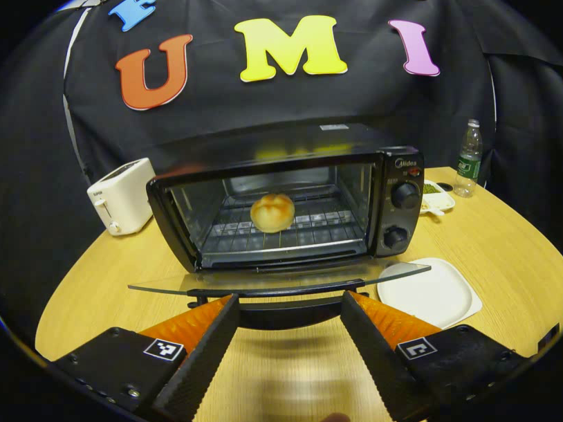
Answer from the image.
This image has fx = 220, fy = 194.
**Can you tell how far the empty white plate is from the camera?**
Approx. 22.9 cm.

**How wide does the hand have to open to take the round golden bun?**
Approx. 6.5 cm.

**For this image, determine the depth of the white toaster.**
Approx. 38.7 cm.

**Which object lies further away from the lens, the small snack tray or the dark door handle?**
The small snack tray.

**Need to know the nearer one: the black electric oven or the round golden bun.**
The black electric oven.

